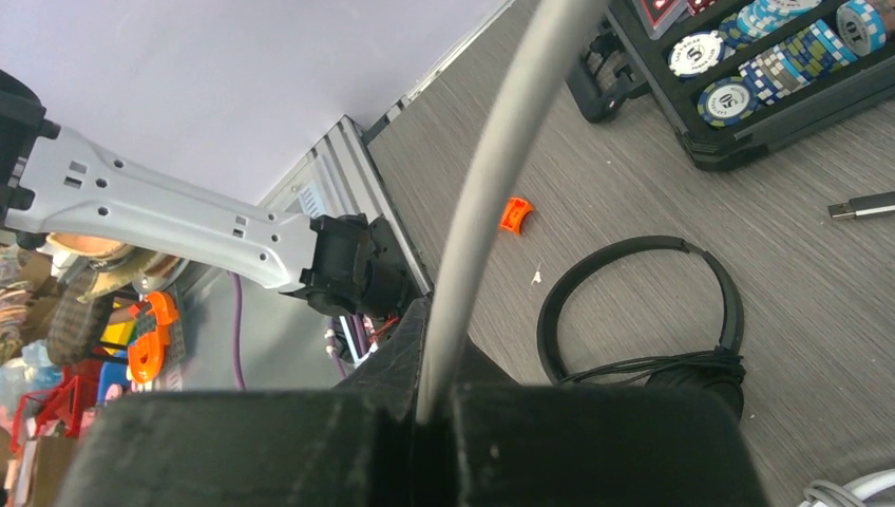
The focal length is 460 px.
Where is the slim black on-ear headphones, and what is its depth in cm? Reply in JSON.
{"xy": [709, 370], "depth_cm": 29.4}
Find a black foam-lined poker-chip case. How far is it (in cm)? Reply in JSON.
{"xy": [840, 94], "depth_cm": 30.3}
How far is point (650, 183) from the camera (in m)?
0.402
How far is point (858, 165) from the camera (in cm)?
32.2
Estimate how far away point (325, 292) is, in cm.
40.4
